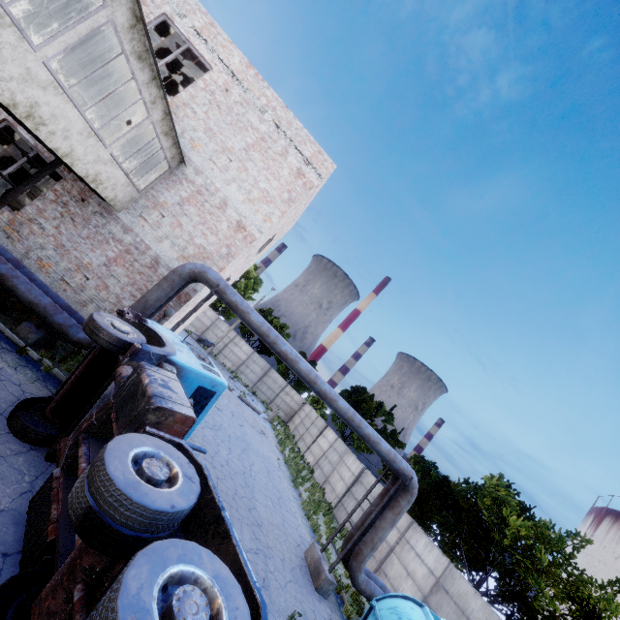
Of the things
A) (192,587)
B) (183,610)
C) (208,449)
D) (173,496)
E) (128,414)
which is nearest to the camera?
(183,610)

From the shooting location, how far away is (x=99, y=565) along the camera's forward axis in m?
3.48

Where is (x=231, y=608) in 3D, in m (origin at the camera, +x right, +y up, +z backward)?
(-0.71, -2.69, -2.79)

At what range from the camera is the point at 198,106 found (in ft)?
40.1

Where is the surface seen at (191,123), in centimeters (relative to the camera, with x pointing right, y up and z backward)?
(-465, 731, -1215)

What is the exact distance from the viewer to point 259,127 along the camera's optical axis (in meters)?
12.8

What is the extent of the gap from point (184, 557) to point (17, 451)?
5.39m

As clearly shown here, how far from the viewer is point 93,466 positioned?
3383mm

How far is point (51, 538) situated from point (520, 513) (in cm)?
1818

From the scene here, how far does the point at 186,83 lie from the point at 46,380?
15384 millimetres

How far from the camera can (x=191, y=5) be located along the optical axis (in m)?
12.2

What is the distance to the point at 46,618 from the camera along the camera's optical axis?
3422 millimetres

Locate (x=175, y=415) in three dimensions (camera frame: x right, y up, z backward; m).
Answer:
(-2.11, -1.65, -4.87)

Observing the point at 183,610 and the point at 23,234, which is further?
the point at 23,234

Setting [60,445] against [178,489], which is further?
[60,445]

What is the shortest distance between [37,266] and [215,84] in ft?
31.4

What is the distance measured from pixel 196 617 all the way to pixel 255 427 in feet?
72.7

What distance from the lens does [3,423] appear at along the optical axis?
6.22 m

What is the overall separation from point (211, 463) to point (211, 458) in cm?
39

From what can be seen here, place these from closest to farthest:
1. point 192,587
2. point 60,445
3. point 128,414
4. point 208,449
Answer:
1. point 192,587
2. point 128,414
3. point 60,445
4. point 208,449

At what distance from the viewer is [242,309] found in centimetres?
1041

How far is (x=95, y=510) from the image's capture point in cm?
315
